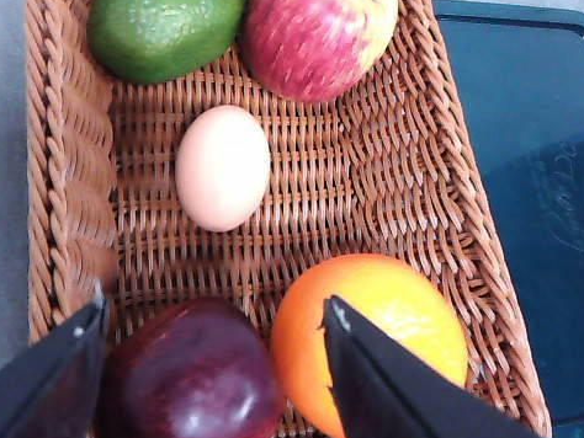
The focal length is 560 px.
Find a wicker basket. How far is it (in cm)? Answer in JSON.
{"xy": [375, 174], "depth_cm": 29.3}
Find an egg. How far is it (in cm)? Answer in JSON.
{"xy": [222, 163], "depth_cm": 24.3}
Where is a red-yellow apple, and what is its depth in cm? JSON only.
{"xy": [320, 21], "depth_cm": 24.8}
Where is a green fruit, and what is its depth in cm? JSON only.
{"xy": [164, 17], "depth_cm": 24.5}
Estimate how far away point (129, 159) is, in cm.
27.2
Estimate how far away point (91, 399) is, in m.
0.112
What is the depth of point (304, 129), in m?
0.306
